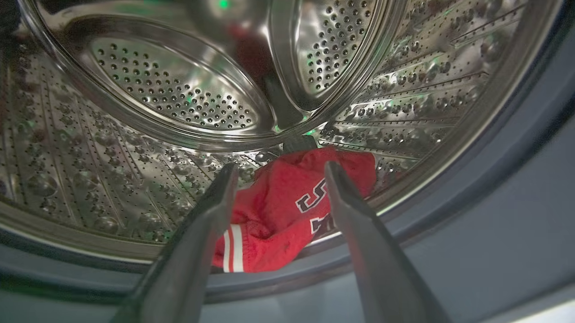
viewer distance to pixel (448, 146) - 17.6 centimetres
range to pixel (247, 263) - 18.7 centimetres
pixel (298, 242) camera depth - 19.8 centimetres
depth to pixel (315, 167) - 27.6 centimetres
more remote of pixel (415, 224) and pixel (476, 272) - pixel (415, 224)
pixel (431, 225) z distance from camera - 16.0 centimetres
